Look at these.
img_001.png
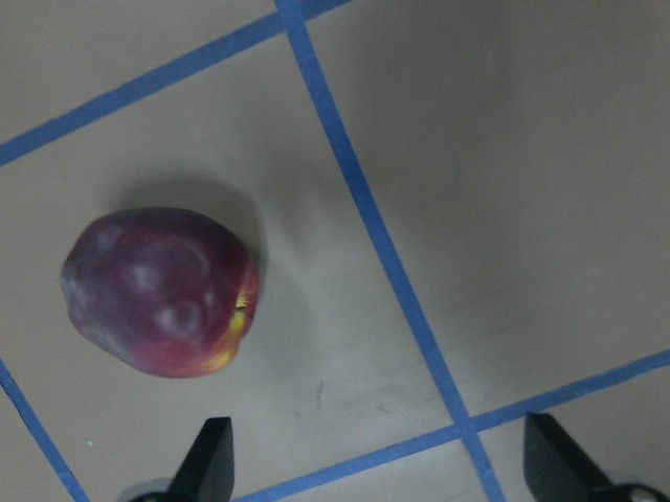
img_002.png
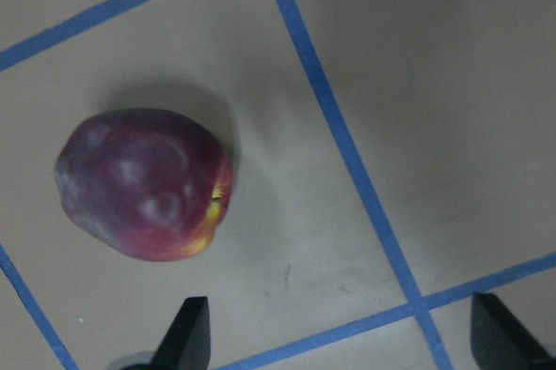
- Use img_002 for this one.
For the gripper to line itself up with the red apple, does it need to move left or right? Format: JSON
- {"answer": "left"}
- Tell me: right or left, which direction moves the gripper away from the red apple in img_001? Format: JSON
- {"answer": "right"}
